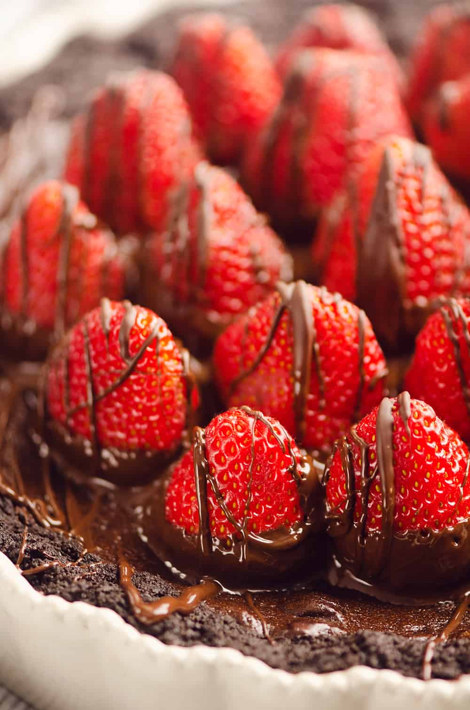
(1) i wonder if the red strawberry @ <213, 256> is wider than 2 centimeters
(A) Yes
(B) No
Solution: A
